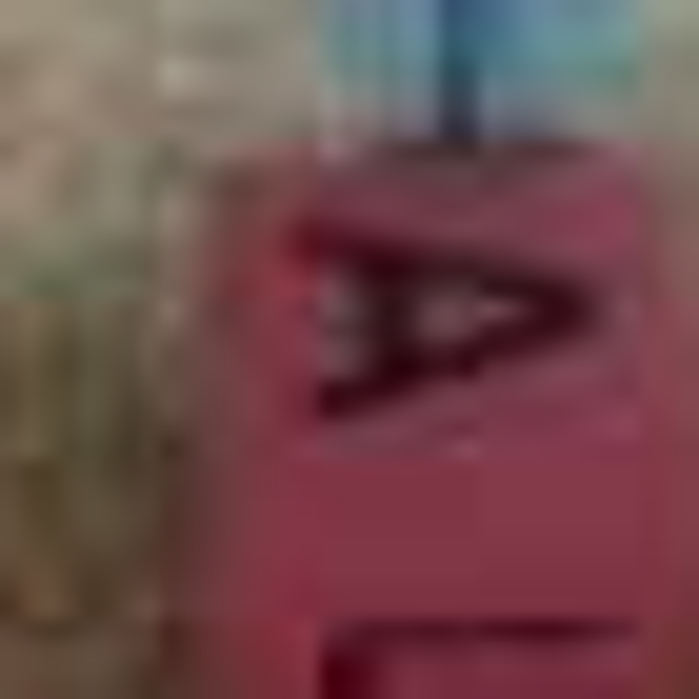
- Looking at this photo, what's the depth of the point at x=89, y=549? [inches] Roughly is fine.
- Its depth is about 7 in.
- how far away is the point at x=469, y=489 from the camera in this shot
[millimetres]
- It's roughly 141 mm from the lens.
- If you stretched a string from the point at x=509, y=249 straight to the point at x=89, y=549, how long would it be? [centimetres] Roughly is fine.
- Somewhere around 5 cm.
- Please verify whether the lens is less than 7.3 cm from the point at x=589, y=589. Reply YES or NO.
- NO
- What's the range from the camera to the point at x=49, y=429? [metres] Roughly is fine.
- It's 0.19 m away.
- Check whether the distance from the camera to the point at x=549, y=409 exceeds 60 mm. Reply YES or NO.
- YES
